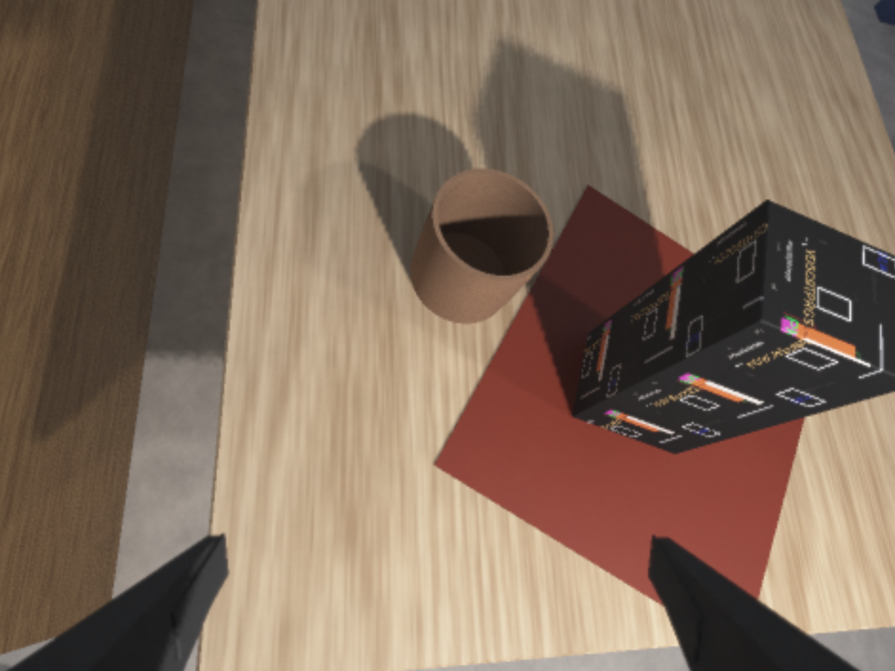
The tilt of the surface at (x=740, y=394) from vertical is 0°.
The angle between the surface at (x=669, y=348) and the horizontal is 90°.
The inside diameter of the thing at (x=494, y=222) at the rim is 7.5 cm.
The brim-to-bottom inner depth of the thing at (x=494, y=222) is 7.5 cm.
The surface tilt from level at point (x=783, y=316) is 1°.
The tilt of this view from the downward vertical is 26°.
